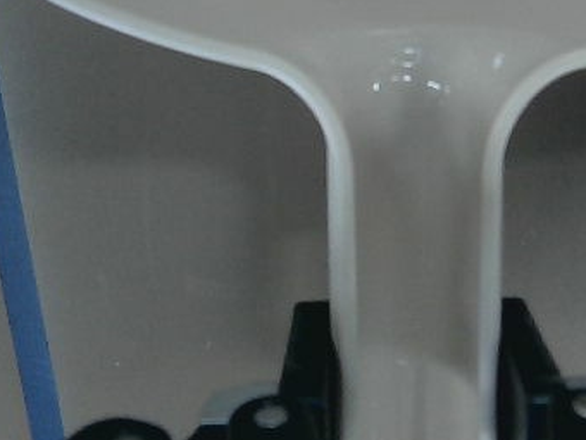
### If I'm looking through this camera, how far away is pixel (362,161)? A rough figure will do. Spell it out.
fifteen centimetres

### Work out how far pixel (543,432) is from the camera's viewpoint. A rough figure will do. Spell it out.
twelve centimetres

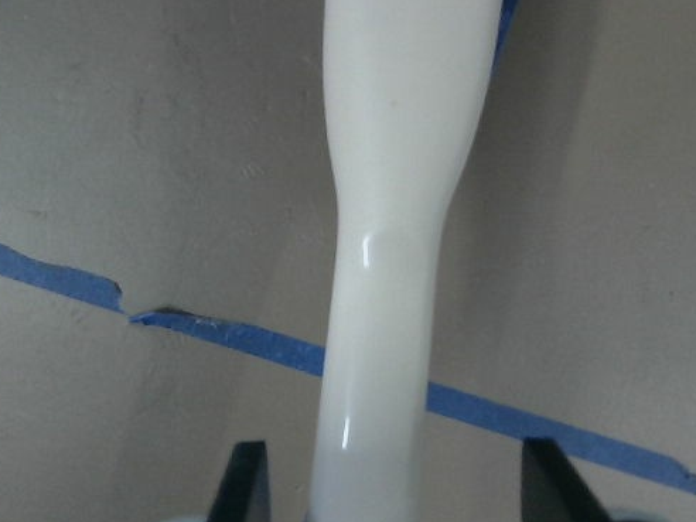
### If I'm looking through this camera, how far away is pixel (227,333)? A rough figure will do. Spell it out.
twenty-one centimetres

### Work out how far pixel (9,480) is from the camera's viewpoint. A rough figure will do. Spell it out.
twenty-three centimetres

